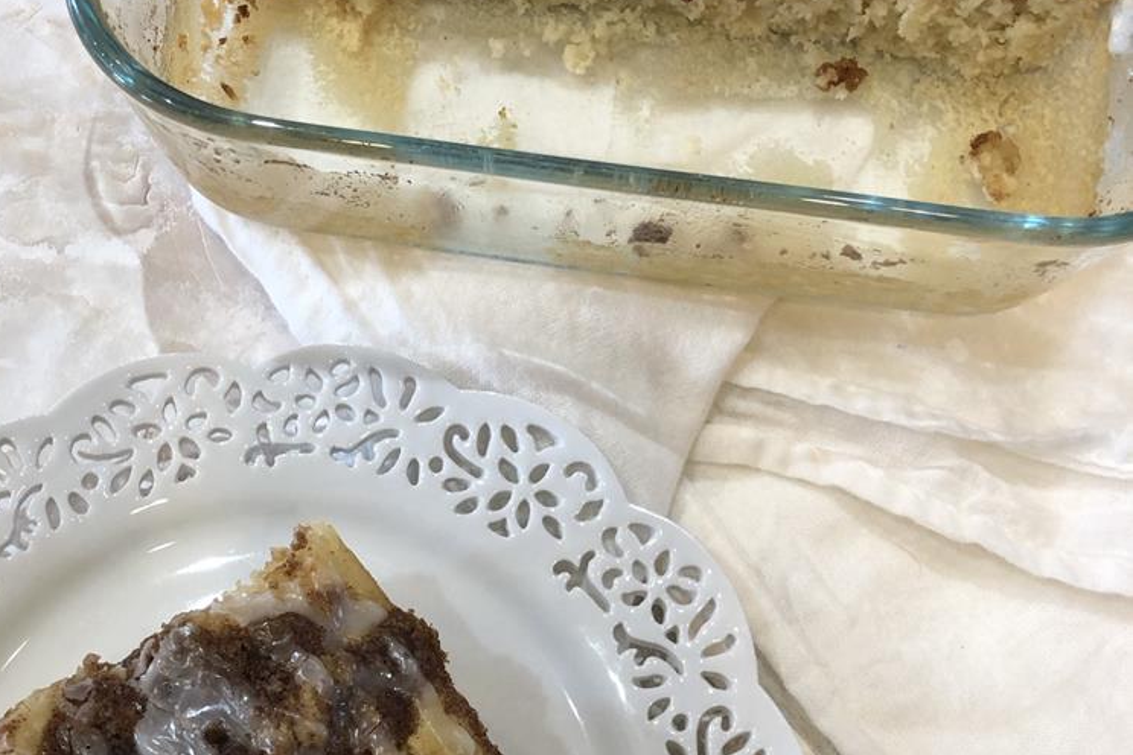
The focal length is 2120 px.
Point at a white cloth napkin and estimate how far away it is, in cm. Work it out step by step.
Position in the image: (520, 335)
Endpoints: (207, 219), (716, 390)
Span in pixels = sqrt((716 - 207)**2 + (390 - 219)**2) = 537 px
Actual span ~ 11.2 cm
Distance = focal length * actual span / span in pixels = 2120 * 11.2 / 537 = 44.2 cm
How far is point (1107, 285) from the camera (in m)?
0.45
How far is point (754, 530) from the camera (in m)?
0.43
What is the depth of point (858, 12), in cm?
47.6
